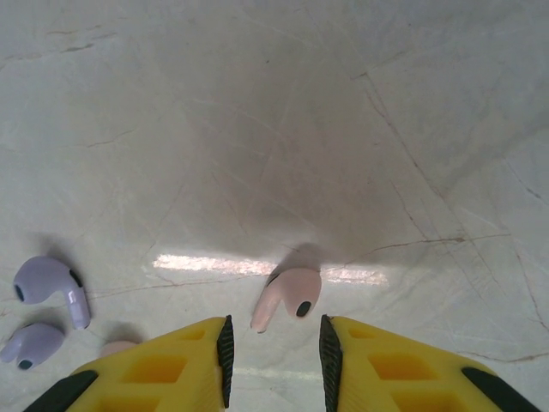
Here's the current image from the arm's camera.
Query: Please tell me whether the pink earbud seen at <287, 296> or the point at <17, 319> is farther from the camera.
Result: It's the point at <17, 319>.
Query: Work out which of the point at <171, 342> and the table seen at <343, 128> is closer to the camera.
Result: It looks like the point at <171, 342> is nearer.
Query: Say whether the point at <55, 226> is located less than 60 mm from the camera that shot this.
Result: no
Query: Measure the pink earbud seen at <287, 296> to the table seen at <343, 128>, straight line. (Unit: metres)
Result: Roughly 0.055 m.
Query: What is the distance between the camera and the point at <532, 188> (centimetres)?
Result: Estimated at 9.6 cm.
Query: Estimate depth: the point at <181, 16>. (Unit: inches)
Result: The camera is 3.5 in from the point at <181, 16>.
